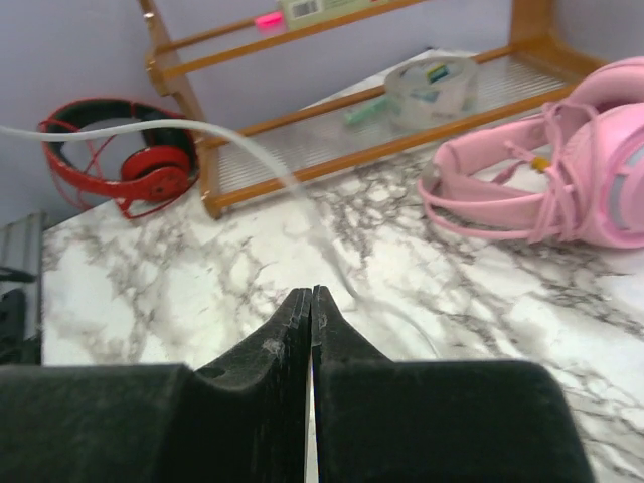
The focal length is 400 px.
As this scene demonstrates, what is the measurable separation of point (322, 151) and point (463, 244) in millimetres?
248

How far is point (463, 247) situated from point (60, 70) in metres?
0.554

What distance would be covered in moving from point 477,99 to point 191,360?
44.1 cm

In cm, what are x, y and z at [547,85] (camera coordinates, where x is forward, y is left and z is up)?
(51.9, -29.6, 21.2)

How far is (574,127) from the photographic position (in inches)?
13.04

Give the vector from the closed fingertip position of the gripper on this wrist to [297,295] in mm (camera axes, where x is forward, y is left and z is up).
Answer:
(-17, 3, 3)

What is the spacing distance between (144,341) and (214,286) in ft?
0.254

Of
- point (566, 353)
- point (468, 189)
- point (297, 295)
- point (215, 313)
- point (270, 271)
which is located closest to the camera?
point (297, 295)

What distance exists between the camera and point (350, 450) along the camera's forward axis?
1.16 inches

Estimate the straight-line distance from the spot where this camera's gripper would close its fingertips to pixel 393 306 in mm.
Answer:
177

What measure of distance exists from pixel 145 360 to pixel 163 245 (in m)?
0.157

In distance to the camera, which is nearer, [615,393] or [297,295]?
[297,295]

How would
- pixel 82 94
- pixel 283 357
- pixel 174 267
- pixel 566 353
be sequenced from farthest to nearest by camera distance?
1. pixel 82 94
2. pixel 174 267
3. pixel 566 353
4. pixel 283 357

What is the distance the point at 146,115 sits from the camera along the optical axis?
21.19 inches

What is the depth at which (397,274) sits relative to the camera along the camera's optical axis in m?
0.337

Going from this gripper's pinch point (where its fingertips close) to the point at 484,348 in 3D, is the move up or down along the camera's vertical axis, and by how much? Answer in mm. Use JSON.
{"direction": "down", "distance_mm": 52}

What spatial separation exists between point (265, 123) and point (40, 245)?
0.347 m

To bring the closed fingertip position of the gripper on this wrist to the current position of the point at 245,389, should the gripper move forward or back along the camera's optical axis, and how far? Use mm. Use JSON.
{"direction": "back", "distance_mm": 107}

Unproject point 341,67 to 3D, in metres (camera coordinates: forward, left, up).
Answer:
(0.678, -0.029, 0.305)

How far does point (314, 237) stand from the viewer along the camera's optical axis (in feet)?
1.306

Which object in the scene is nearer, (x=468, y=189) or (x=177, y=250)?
(x=468, y=189)

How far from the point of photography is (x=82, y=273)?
1.461 ft

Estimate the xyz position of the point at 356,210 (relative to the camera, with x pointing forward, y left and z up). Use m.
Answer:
(0.416, -0.033, 0.035)

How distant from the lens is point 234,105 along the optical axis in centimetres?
63.2

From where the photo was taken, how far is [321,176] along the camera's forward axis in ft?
1.577

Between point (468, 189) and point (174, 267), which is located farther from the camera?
point (174, 267)

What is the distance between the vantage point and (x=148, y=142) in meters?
0.551
